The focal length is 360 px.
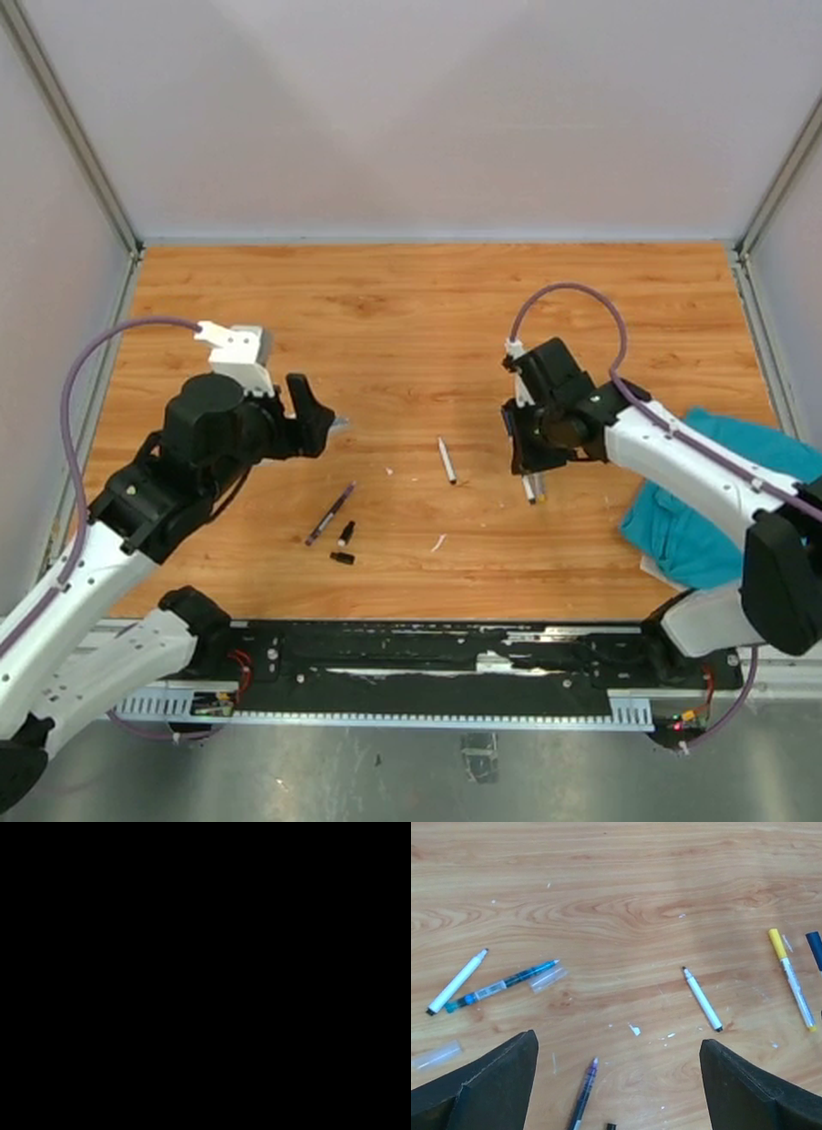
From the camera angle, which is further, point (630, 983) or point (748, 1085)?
point (630, 983)

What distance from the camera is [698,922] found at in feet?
1.484

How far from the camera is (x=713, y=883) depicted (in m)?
0.478

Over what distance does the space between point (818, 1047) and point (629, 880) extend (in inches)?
12.55

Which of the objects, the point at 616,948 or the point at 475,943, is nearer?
the point at 475,943

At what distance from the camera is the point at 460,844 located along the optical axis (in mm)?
400

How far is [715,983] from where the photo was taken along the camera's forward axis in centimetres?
43.1

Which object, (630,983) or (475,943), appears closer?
(475,943)

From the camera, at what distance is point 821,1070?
434 millimetres

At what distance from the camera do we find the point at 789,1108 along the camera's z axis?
72 mm

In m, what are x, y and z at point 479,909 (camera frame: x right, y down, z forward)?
(-0.145, -0.071, 0.383)

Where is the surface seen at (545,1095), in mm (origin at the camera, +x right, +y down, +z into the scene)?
(-70, 117, 342)

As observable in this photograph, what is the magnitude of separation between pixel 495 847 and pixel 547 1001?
18.8 centimetres

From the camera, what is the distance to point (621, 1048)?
1.235 ft

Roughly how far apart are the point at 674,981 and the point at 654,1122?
159 mm

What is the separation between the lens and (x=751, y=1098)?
0.286ft

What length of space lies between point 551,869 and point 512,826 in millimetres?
69

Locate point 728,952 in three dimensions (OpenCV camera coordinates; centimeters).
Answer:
(14.1, -2.9, 45.1)

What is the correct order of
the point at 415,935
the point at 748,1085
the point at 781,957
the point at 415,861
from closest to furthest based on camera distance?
the point at 748,1085 → the point at 415,935 → the point at 415,861 → the point at 781,957

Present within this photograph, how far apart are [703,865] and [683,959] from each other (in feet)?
0.466

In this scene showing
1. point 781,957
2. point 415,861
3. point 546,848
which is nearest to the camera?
point 415,861

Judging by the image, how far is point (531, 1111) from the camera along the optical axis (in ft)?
1.096

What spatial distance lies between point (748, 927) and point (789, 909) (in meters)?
0.080
